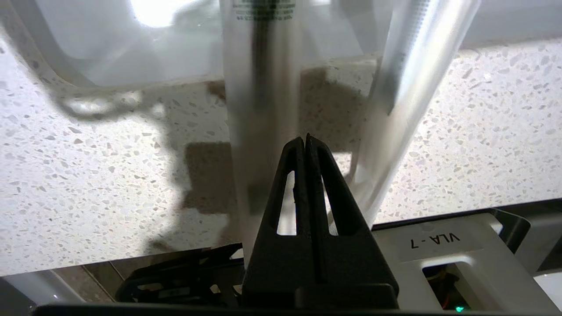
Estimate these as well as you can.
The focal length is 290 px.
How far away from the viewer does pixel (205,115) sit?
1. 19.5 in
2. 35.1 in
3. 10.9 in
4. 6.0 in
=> 4
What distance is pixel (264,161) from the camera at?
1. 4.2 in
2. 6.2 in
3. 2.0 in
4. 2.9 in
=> 2
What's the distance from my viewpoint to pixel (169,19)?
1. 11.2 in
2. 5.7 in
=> 2
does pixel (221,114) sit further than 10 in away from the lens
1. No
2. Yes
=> 1
